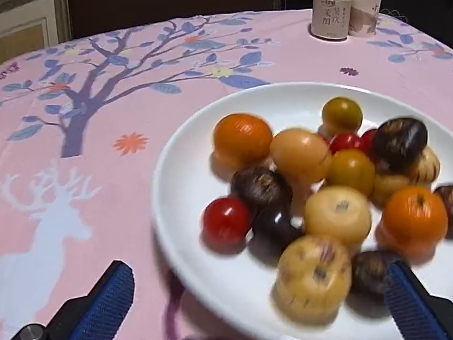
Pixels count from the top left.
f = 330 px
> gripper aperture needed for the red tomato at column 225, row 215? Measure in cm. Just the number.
2.9
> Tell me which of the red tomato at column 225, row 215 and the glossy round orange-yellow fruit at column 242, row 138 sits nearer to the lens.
red tomato
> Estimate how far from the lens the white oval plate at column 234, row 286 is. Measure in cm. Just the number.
18.4
